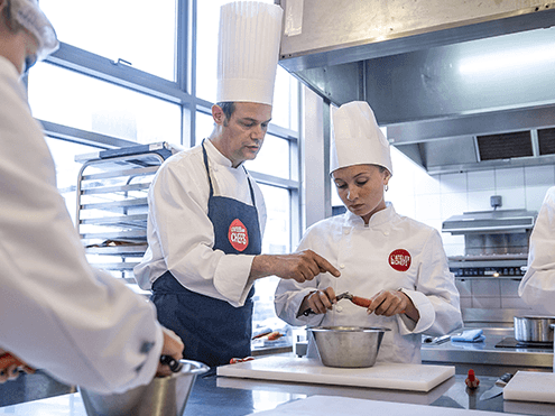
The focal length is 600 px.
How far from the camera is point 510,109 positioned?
2.79m

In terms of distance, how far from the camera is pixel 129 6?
4.31m

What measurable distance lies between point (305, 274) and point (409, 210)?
2.84m

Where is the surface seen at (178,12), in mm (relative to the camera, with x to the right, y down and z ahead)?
(-790, -1561, 4737)

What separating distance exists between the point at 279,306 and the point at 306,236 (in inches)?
15.2

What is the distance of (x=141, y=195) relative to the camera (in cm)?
368

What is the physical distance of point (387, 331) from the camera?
2.07 meters

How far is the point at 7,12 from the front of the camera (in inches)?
32.2

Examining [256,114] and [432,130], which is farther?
[432,130]

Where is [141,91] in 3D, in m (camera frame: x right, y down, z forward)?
(-0.99, -0.85, 4.34)

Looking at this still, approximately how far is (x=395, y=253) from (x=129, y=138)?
8.41 feet

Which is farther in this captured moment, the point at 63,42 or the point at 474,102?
the point at 63,42

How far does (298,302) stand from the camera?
2.14 m

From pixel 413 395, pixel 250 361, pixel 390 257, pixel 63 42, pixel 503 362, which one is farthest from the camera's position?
pixel 63 42

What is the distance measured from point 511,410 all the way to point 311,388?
1.55ft

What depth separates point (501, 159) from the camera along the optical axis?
3.79 meters

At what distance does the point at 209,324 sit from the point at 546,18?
4.64 ft

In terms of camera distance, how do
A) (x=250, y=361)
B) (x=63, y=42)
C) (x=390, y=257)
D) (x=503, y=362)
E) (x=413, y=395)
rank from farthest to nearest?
(x=63, y=42)
(x=503, y=362)
(x=390, y=257)
(x=250, y=361)
(x=413, y=395)

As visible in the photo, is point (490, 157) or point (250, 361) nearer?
point (250, 361)

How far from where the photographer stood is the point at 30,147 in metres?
0.68

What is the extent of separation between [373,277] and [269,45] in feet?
3.15

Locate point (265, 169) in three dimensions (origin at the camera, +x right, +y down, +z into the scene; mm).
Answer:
(-124, -374, 5877)

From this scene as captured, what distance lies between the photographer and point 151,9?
453cm
